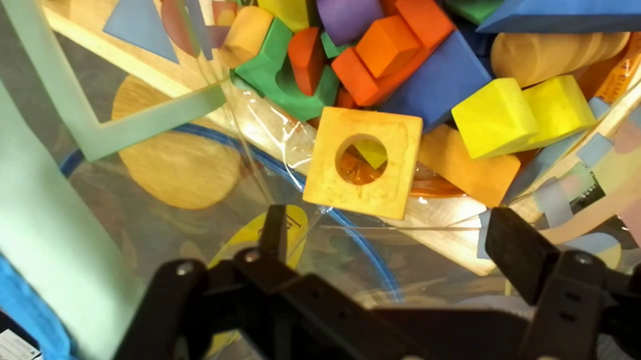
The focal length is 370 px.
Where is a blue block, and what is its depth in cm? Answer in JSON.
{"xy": [440, 80], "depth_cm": 24.1}
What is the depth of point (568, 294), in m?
0.09
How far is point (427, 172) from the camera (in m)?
0.31
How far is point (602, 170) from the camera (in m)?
0.21
